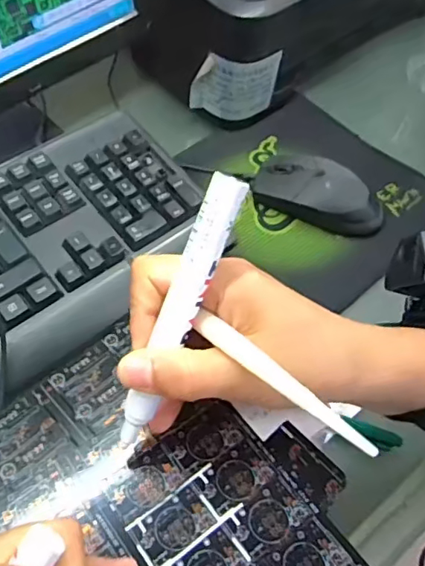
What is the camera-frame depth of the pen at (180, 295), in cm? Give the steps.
Edge pixels: (233, 176), (121, 444)
Actual span parallel to the image plane ≈ 12.7 cm
Span in the image = √((233 - 121)² + (444 - 176)²) = 290 px
Focal length ≈ 550 px
Distance = focal length · actual span / span in the image = 550 · 12.7 / 290 = 24.1 cm
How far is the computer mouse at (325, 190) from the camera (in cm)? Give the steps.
Edge pixels: (258, 170), (384, 220)
Actual span parallel to the image plane ≈ 11.7 cm
Span in the image = √((384 - 258)² + (220 - 170)²) = 136 px
Distance = focal length · actual span / span in the image = 550 · 11.7 / 136 = 47.3 cm
